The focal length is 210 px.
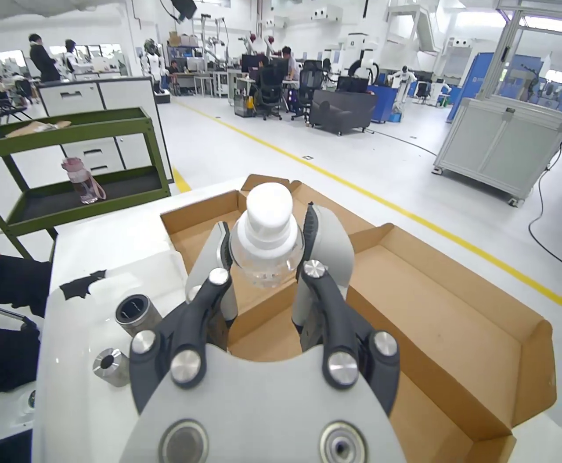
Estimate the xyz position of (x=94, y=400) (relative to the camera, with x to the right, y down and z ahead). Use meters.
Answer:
(-0.253, 0.255, 0.263)

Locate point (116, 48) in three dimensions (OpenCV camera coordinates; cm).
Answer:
(-376.2, -410.4, 463.0)

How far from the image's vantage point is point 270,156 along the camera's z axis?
7.946 ft

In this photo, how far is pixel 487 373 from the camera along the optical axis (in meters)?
0.25

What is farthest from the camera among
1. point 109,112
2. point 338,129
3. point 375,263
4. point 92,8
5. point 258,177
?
point 92,8

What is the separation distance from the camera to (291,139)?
9.600 feet

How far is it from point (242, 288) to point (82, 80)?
178.2cm

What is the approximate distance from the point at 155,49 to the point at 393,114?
211.27 inches

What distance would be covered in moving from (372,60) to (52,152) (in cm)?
412.7

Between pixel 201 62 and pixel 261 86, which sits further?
pixel 201 62

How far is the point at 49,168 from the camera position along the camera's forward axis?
1981mm

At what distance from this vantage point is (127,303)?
0.32 meters

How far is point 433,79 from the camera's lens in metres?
4.71

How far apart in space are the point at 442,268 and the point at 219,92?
627.6 centimetres

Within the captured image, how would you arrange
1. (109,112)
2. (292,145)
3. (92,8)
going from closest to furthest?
1. (109,112)
2. (292,145)
3. (92,8)

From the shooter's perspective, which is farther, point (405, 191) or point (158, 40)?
point (158, 40)

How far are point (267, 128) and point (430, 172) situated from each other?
7.848 feet

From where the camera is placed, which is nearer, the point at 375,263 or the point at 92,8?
the point at 375,263

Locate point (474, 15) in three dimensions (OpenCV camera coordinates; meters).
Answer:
(4.580, -4.654, 4.007)

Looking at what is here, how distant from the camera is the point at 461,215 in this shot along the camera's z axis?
1530 millimetres

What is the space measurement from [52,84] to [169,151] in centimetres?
136.6

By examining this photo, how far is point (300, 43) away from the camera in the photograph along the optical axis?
17.857 ft

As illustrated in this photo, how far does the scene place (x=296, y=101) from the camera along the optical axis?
4051mm
